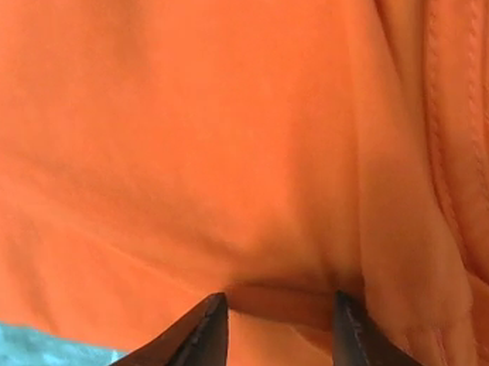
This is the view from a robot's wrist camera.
**Question:** Do we move right or left to line up with the orange t-shirt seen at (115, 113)?
**Answer:** left

**Question:** Depth estimate for the orange t-shirt, please. [m]
**Answer:** about 0.142 meters

